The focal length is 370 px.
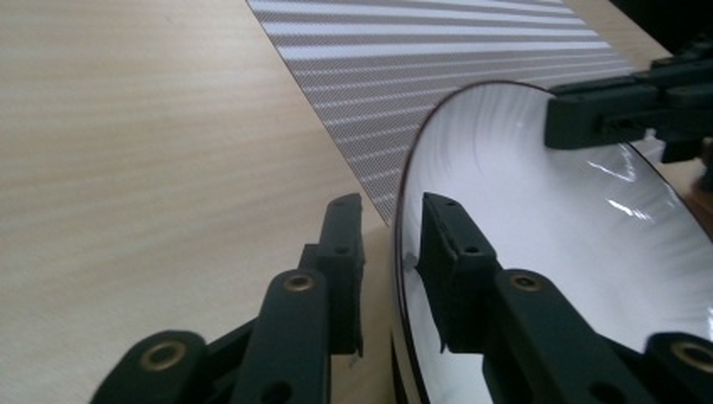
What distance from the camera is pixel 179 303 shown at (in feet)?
0.403

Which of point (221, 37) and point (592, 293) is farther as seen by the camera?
point (221, 37)

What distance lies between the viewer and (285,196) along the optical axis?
0.161 metres

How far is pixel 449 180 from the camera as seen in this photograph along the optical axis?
0.513 ft

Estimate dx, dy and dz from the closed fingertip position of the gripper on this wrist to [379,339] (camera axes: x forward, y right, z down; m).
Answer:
(0.029, -0.001, 0.046)

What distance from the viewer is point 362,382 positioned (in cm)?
13.1

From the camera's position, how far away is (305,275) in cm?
7.3

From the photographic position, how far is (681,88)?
0.491 feet

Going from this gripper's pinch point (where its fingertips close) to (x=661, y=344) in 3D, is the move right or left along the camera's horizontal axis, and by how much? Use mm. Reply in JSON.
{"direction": "right", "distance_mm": 37}

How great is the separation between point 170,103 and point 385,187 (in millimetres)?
109

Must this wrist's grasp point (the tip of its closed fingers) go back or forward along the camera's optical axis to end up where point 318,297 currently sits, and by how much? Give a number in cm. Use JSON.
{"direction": "back", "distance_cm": 4.7}

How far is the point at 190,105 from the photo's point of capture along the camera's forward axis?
6.66 inches

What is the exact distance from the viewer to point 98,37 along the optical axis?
17.1cm

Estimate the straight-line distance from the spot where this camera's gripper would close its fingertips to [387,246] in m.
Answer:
0.055

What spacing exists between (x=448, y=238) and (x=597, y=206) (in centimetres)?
14.8

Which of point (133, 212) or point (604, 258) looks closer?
point (133, 212)

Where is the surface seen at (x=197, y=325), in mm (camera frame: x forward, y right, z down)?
(121, -53, 41)

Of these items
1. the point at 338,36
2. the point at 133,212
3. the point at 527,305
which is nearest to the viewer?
the point at 527,305

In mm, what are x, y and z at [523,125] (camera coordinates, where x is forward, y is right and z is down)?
(169, 77, -36)

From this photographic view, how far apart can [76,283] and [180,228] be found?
0.117 feet

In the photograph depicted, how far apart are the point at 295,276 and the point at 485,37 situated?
33.2 centimetres

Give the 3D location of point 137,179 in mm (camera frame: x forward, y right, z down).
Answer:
(141, -85, -9)

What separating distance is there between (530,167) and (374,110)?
0.302 feet

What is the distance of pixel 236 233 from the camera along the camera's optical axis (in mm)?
144

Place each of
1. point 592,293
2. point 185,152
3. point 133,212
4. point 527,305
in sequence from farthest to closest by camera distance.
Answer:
1. point 592,293
2. point 185,152
3. point 133,212
4. point 527,305

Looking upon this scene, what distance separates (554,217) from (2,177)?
0.229m

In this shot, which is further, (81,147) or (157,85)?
(157,85)
